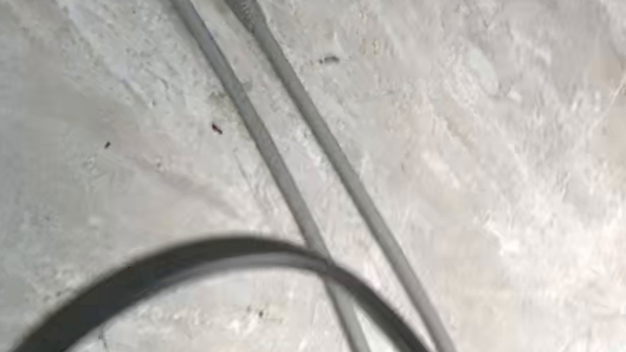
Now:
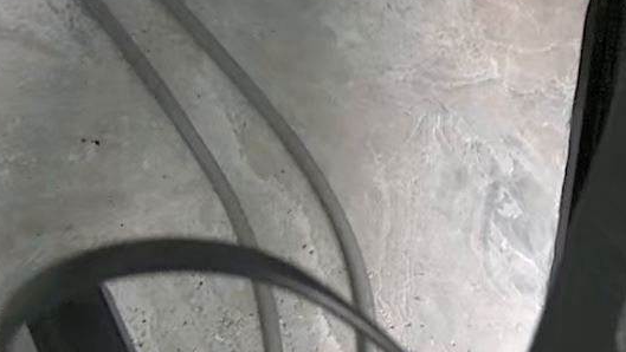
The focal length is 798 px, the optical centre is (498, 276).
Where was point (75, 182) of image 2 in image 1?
[232, 351]
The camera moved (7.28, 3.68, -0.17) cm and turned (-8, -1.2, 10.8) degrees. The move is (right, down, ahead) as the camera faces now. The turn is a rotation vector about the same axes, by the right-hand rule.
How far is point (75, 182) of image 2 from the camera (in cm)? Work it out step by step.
In image 1: (232, 351)
Lens distortion: small
Corrected for the turn = (232, 351) rotated by (8, 1.2, -10.8) degrees = (260, 286)
Disparity in x = 260 - 75 = 185 px
Pixels from centre = 260 - 498 = -238 px
Depth = (focal length * move right - pixels from centre * move ahead) / disparity = (798 * 7.28 - (-238) * (-0.17)) / 185 = (5809.44 - 40.46) / 185 = 5768.98 / 185 = 31.2 cm
